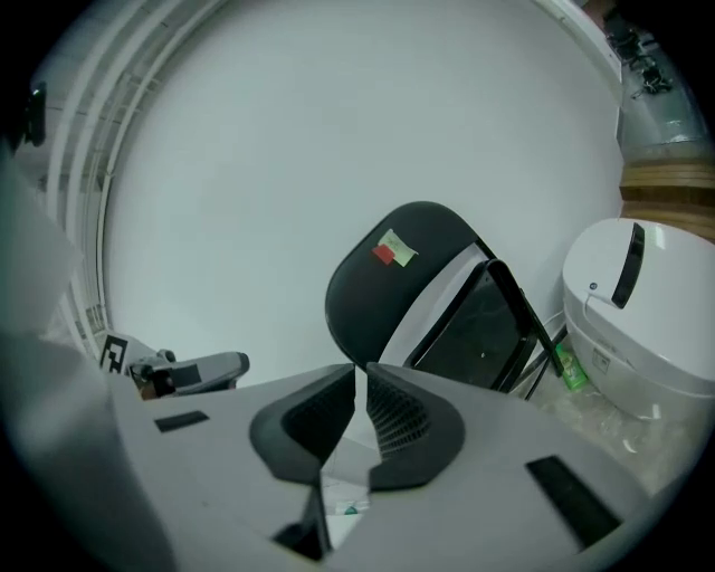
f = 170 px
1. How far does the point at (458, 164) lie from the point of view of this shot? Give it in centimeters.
38.6 cm
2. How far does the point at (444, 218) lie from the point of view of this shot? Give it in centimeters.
38.3 cm
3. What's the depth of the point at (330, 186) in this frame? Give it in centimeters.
42.3 cm
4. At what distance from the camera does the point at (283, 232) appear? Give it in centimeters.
45.9 cm
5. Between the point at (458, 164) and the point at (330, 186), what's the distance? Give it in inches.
14.7 in
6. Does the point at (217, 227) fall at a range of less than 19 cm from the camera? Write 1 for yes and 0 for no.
0
